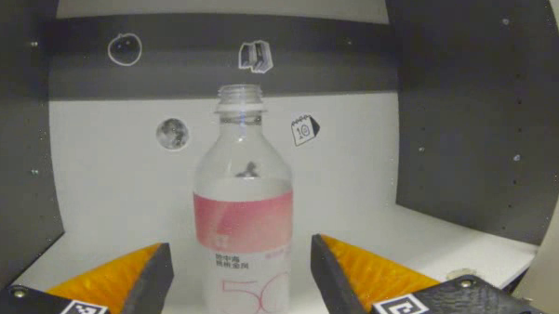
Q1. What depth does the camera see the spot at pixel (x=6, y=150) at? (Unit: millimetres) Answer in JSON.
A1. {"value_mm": 184}

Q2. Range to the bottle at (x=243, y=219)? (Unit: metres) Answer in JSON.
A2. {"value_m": 0.167}

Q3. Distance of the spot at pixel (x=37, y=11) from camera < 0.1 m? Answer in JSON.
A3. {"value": false}

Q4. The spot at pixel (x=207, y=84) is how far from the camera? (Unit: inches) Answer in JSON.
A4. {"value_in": 12.9}

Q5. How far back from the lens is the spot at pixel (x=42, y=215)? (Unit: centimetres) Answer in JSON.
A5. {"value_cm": 25.1}

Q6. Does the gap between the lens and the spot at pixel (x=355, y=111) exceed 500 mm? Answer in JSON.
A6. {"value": false}

